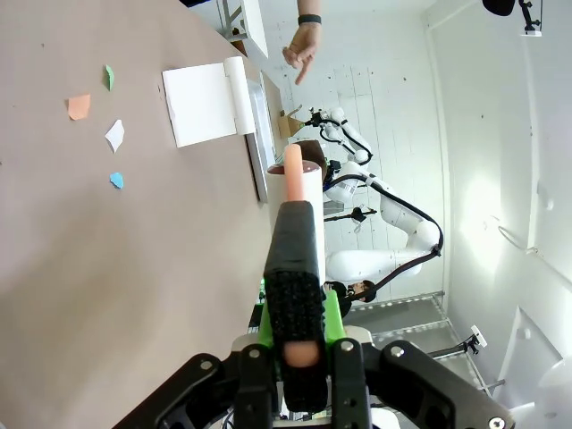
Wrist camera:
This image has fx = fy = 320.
Which is nearer to us in this shot, the surface at [342, 393] or the surface at [485, 147]?
a. the surface at [342, 393] b. the surface at [485, 147]
=> a
I need to know: is the surface at [231, 164] nearer the camera than the surface at [141, 397] is?
a. Yes b. No
=> b
Tell me which of the surface at [528, 184] and the surface at [493, 296] is more distant from the lens.
a. the surface at [493, 296] b. the surface at [528, 184]
=> a
